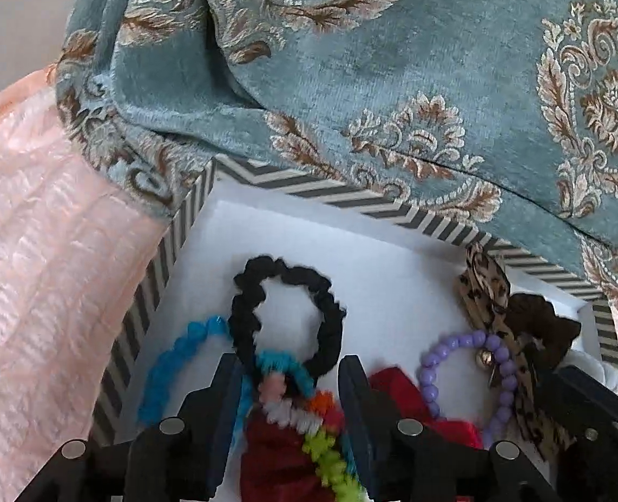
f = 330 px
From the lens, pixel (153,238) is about 18.0 cm away.
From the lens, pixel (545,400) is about 11.7 cm away.
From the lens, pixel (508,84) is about 20.3 cm away.
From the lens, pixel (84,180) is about 19.1 cm away.
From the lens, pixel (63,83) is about 17.4 cm away.
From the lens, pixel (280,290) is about 17.2 cm away.
